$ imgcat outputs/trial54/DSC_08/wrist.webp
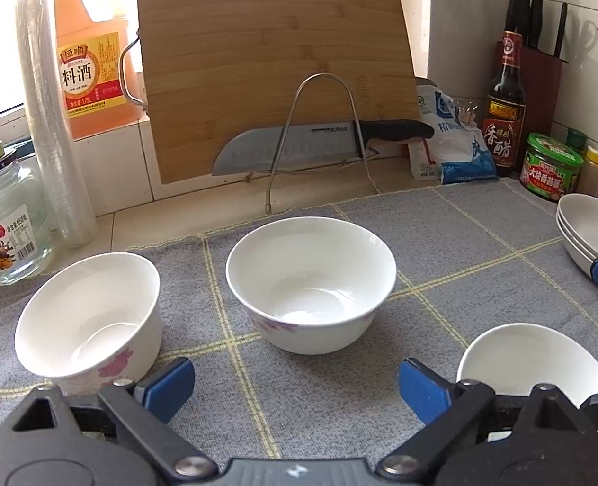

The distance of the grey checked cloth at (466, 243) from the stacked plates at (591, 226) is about 224 mm.
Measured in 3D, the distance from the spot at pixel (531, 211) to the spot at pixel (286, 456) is 447 mm.
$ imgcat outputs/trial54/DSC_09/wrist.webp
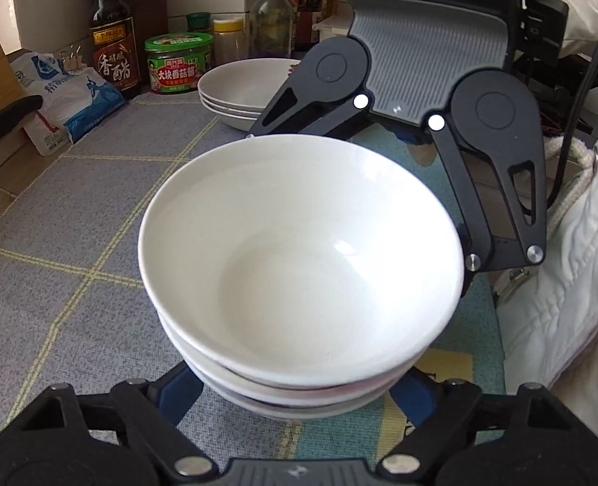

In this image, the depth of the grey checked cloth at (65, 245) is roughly 234 mm.
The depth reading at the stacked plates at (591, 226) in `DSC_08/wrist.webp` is 356 mm.
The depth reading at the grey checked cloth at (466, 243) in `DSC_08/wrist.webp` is 343 mm.
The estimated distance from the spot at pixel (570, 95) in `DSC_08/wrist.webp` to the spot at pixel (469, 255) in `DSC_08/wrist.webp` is 461 mm.
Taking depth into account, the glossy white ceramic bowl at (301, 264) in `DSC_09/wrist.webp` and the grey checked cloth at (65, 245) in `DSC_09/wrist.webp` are 202 mm apart.
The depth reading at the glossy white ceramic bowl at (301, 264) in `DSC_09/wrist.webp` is 155 mm.
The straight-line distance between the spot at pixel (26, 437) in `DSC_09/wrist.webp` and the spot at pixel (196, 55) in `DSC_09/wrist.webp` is 508 mm.
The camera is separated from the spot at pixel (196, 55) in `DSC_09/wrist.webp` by 441 mm.
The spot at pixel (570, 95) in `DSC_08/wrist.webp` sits 462 mm from the camera.
